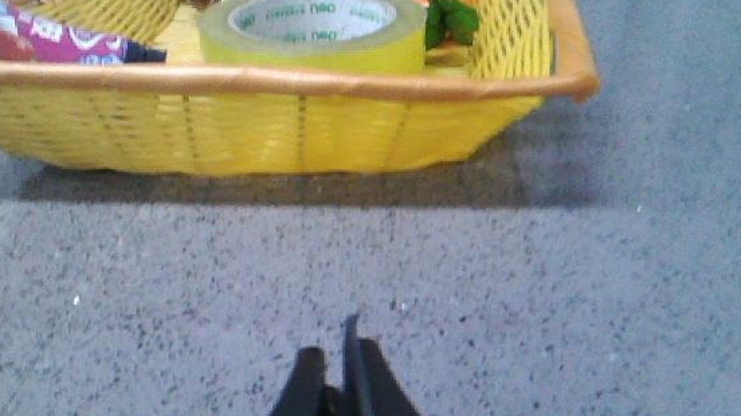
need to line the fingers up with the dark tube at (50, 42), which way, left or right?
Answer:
left
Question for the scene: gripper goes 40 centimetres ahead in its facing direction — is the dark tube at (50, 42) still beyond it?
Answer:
no
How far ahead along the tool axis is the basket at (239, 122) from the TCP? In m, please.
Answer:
around 0.166 metres
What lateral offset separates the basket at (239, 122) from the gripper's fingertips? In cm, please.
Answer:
left 4.0 centimetres
